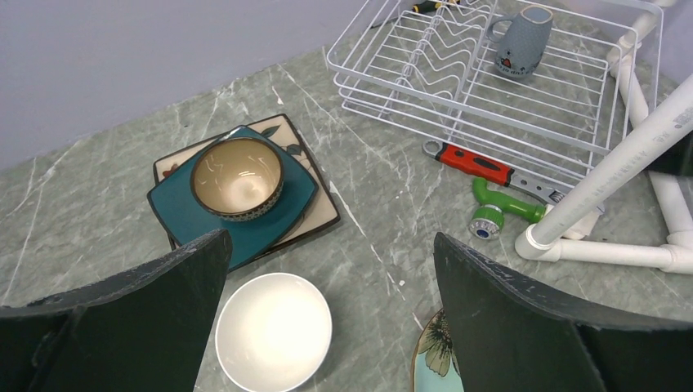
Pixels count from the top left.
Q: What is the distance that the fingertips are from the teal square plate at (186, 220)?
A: The teal square plate at (186, 220) is 35.8 centimeters away.
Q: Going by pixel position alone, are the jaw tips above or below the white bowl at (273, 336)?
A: The jaw tips appear above the white bowl at (273, 336) in the 2D image.
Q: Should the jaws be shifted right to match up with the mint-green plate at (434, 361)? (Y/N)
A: Y
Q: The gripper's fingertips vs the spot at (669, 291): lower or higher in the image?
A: In the image, the gripper's fingertips appear higher than the spot at (669, 291).
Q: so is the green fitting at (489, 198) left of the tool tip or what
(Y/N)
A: N
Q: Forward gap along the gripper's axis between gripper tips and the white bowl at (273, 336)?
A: 4.5 centimeters more.
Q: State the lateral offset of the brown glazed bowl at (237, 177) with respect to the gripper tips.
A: I'd say 13.9 centimeters left.
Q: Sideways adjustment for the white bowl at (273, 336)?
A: 7.4 centimeters left or so.
